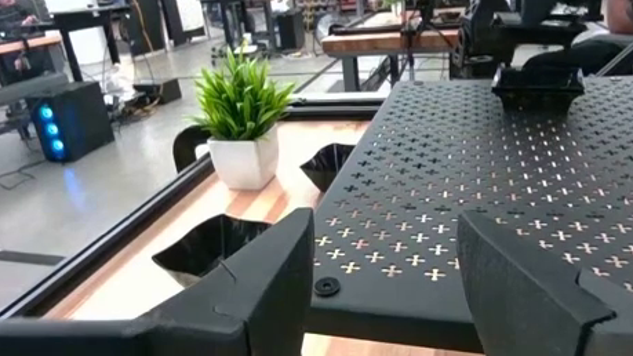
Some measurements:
Need to know the nearer one: the spot at (x=459, y=282) or the spot at (x=134, y=235). Reply in plain English.
That's the spot at (x=459, y=282).

Would the spot at (x=320, y=315) be more than 10cm from the camera in this shot? Return a boolean.
true

Quick one: depth of the spot at (x=156, y=247)? A rough figure will do. Reply in plain English.
Looks like 50cm.

how far away is the spot at (x=571, y=84) from the camera in this shot
A rough figure will do. Reply in plain English.
34cm.

Determine the distance from the spot at (x=459, y=282) to the spot at (x=156, y=247). A rough figure will do. Reply in plain English.
I'd say 40cm.

